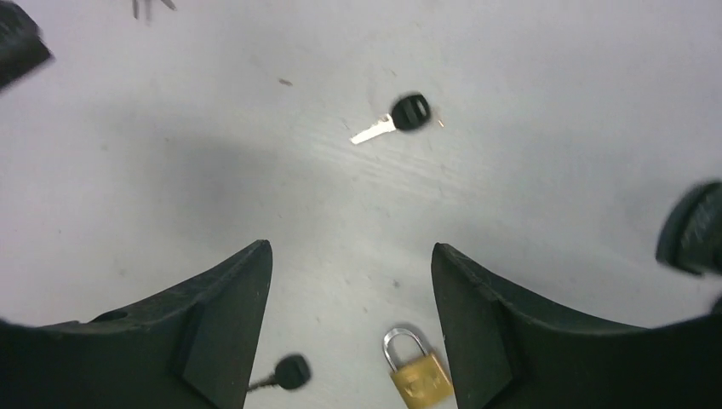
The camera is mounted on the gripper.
Which of the spot at pixel (88, 317) and the spot at pixel (332, 141) is at the front, depth-wise? Answer: In the depth comparison of the spot at pixel (88, 317) and the spot at pixel (332, 141), the closer one is the spot at pixel (332, 141).
Depth estimate for the spot at pixel (78, 117), please. No need to be exact. Answer: Along the camera's viewing axis, the spot at pixel (78, 117) is 0.36 m out.
What distance is there between the spot at pixel (88, 317) and the spot at pixel (78, 117)? No need to be exact. Answer: Straight-line distance, the spot at pixel (88, 317) to the spot at pixel (78, 117): 0.19 m.
